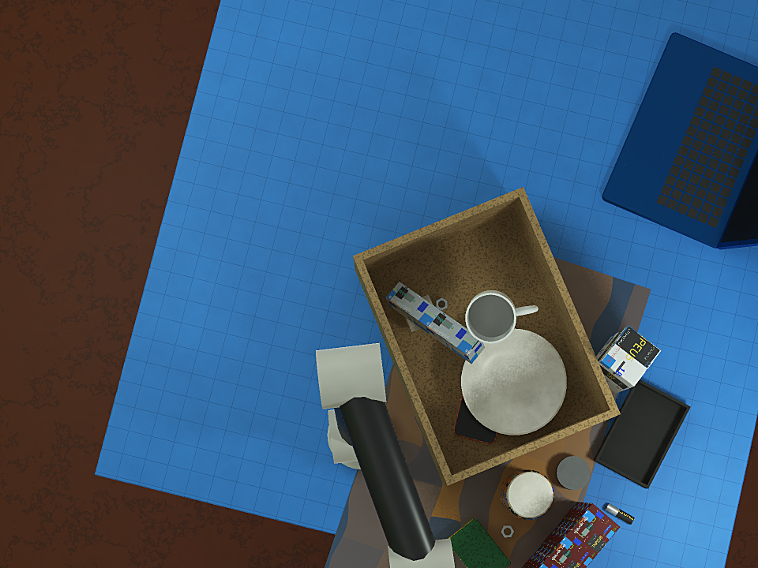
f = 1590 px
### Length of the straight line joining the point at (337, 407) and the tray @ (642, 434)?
0.6 m

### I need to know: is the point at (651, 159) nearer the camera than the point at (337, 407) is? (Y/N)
N

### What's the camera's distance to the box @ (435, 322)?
2.6 m

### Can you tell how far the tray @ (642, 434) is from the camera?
2.7 m

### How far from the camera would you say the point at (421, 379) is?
2.7 m

